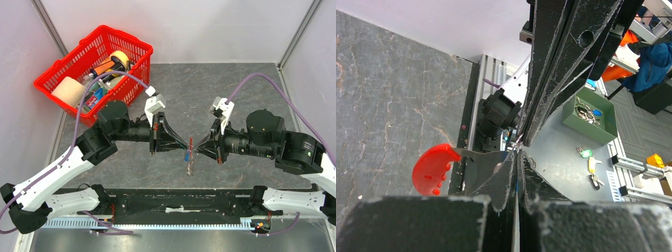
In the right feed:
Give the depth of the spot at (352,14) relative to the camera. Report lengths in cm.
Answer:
I'd say 64.9 cm.
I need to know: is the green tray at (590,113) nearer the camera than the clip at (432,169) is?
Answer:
no
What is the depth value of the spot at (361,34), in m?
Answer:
Its depth is about 0.618 m.
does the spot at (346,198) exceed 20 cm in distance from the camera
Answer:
yes
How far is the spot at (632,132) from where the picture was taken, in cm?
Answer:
Around 243.1 cm.
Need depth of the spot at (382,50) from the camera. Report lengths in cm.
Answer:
I'd say 61.7 cm.
